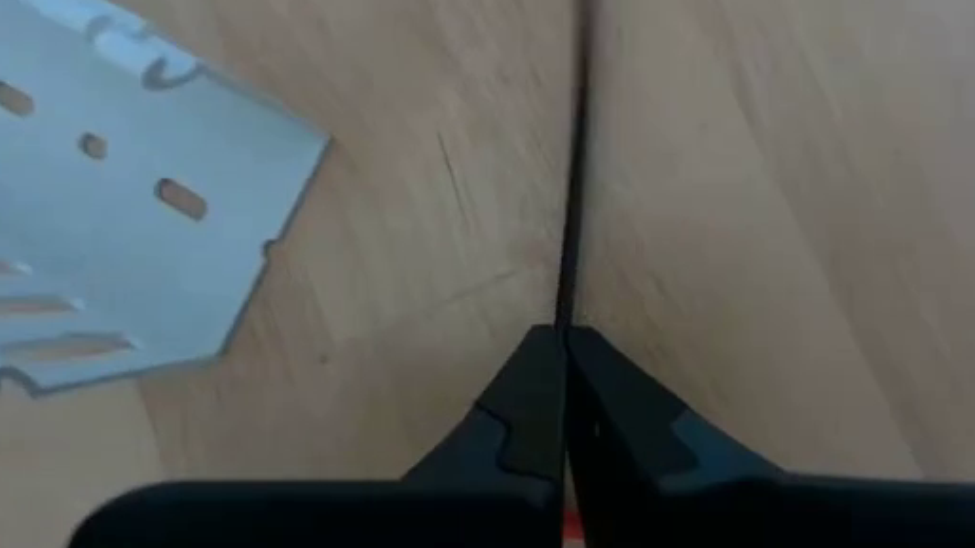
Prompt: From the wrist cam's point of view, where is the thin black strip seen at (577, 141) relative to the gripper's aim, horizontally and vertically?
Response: right 0.2 centimeters, up 3.7 centimeters

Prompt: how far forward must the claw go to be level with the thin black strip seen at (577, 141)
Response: 0.5 centimeters

